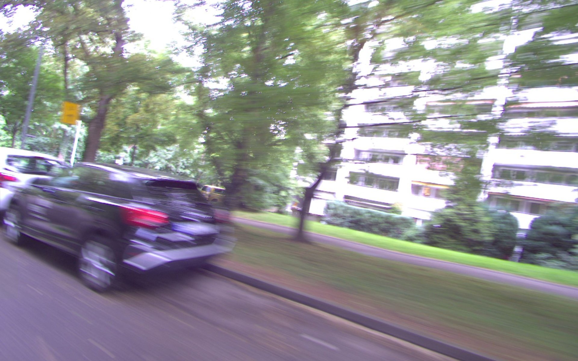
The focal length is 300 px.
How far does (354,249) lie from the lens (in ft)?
35.3

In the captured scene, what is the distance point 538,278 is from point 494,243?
9917mm

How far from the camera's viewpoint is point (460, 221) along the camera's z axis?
17.6m

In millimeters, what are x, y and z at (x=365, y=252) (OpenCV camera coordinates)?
(2632, 2179, 10451)

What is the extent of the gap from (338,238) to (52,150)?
48.5 metres

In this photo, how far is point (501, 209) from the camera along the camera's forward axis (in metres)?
19.3

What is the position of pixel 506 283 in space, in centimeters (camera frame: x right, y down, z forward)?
(560, 236, 772)

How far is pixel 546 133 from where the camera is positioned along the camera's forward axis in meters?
7.18

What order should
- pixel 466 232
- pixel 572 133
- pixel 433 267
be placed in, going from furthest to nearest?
pixel 466 232
pixel 433 267
pixel 572 133

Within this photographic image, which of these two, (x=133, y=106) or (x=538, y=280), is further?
(x=133, y=106)

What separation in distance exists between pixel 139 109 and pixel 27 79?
5954 millimetres

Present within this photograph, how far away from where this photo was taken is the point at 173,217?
12.0ft

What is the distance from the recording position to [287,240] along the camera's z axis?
9.02 m

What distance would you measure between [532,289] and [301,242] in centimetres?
630

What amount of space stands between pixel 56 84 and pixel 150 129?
5785mm

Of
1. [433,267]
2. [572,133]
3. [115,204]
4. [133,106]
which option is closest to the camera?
[115,204]

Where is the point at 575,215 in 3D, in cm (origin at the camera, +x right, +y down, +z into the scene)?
(1649, 148, 1717)

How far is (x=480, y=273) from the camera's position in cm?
911

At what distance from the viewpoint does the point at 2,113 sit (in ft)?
57.2

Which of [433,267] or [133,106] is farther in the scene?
[133,106]

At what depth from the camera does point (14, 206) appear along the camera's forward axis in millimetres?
4928

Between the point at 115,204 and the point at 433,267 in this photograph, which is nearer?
the point at 115,204

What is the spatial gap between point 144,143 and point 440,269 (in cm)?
2221
